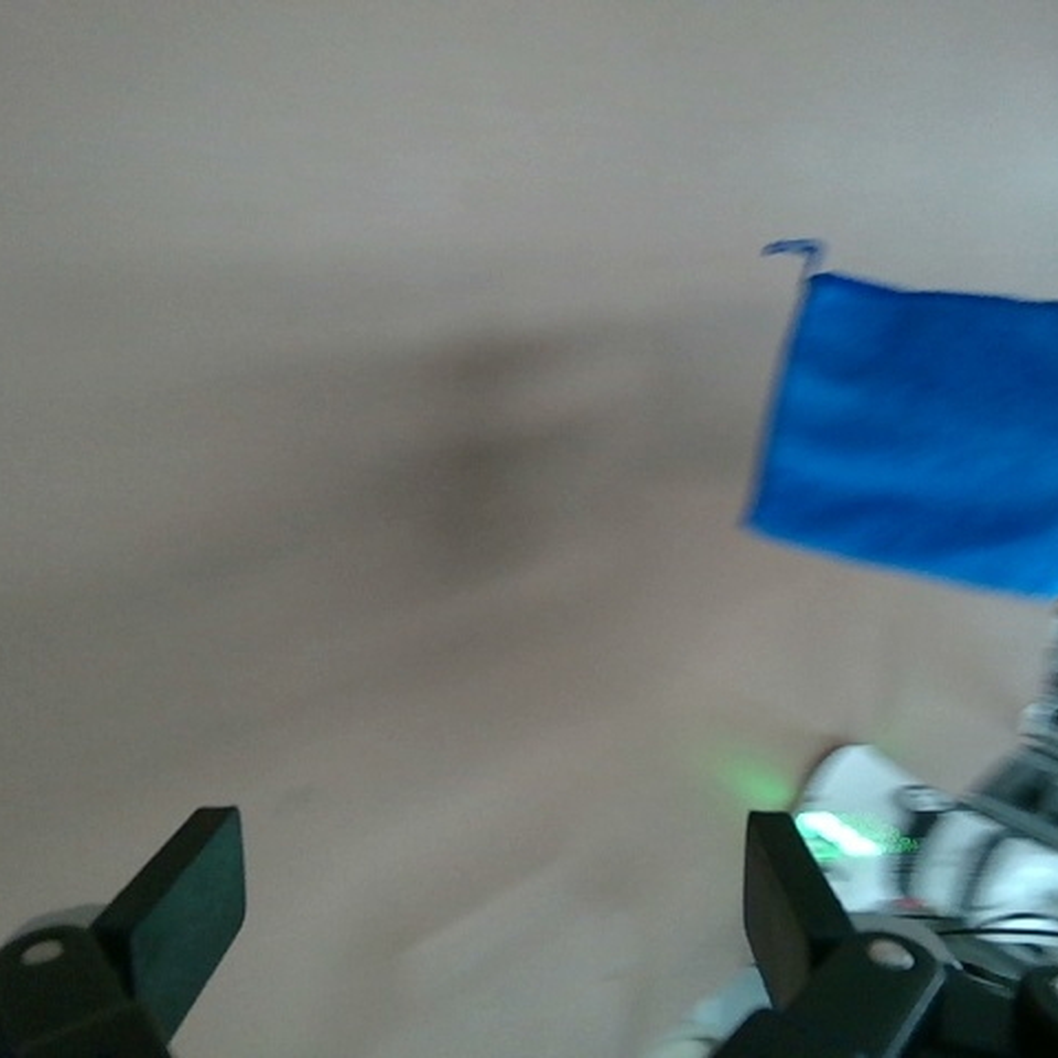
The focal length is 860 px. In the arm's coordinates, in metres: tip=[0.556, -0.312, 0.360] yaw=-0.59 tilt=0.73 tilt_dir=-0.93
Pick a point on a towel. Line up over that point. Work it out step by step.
Towel: pixel (944, 430)
Where the gripper would land: (62, 499)
Error right in the image ≈ 0.383 m
Error up in the image ≈ 0.017 m
Image right, in the arm's axes = (cos(yaw), sin(yaw)) = (cos(-0.59), sin(-0.59)) = (0.831, -0.556)
Image up, in the arm's axes = (-sin(yaw), cos(yaw)) = (0.556, 0.831)
Move = error right × image right + error up × image up = 0.383 × (0.831, -0.556) + 0.017 × (0.556, 0.831) = (0.328, -0.199) m
Goal = tip + move = (0.556, -0.312) + (0.328, -0.199) = (0.884, -0.511) m
Length of the move = √(0.328² + (-0.199)²) = 0.384 m
Lined up before the move (within 0.02 m)? 0.384 ≥ 0.02, so no
